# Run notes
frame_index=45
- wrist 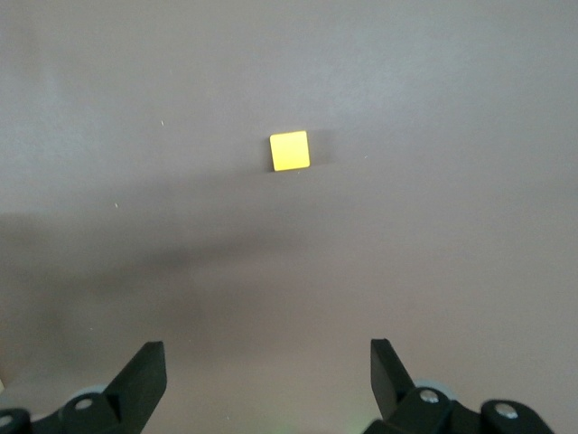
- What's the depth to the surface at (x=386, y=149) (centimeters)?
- 52 cm.
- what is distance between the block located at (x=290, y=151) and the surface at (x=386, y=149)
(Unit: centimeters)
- 15 cm.
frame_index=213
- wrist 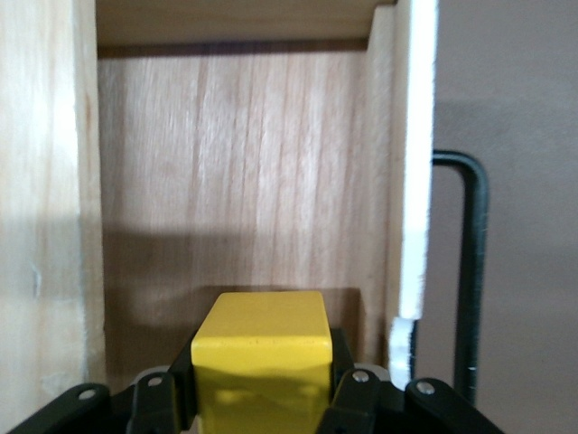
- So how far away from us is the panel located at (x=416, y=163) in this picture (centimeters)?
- 13 cm.
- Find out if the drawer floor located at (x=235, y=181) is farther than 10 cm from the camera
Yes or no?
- Yes.
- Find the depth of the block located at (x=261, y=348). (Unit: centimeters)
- 12 cm.
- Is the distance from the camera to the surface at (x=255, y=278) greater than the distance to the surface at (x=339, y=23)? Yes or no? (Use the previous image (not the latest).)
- Yes.
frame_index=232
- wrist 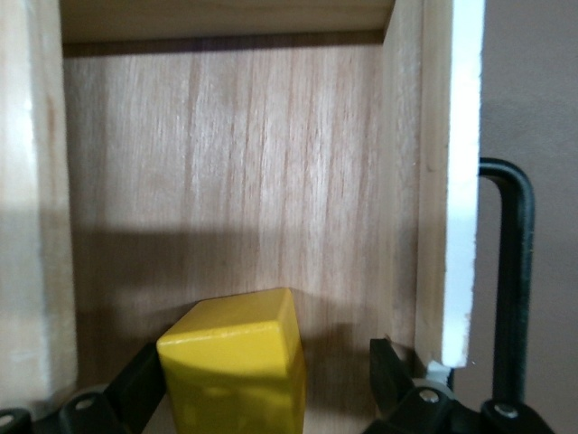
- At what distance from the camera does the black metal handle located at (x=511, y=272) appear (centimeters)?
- 13 cm.
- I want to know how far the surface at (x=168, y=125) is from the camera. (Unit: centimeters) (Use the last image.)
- 18 cm.
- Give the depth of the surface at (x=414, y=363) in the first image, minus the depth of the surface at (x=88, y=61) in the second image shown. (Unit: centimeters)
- 49 cm.
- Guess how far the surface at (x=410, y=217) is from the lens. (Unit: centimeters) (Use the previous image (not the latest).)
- 13 cm.
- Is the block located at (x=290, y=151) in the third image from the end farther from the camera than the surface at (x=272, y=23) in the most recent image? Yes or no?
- Yes.
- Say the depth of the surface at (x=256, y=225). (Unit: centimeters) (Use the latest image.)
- 18 cm.
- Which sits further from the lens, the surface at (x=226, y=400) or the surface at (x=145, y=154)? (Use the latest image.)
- The surface at (x=145, y=154).
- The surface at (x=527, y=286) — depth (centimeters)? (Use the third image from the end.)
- 57 cm.
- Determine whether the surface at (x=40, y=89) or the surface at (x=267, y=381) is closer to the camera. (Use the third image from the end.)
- The surface at (x=40, y=89).
